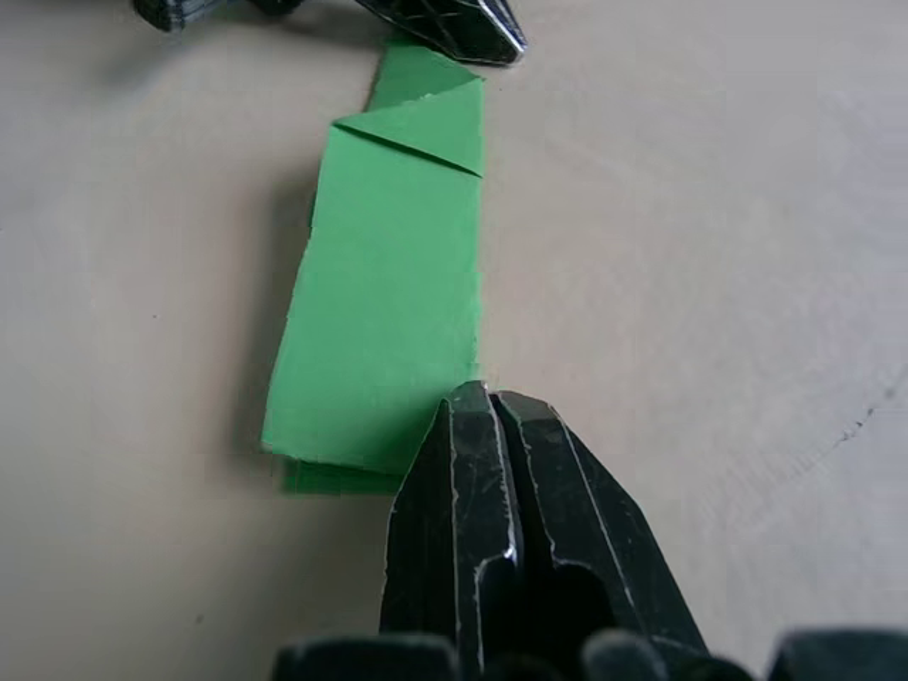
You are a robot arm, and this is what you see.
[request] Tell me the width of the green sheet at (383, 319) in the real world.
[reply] 3.6 cm.
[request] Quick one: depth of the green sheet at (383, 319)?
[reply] 10.6 cm.
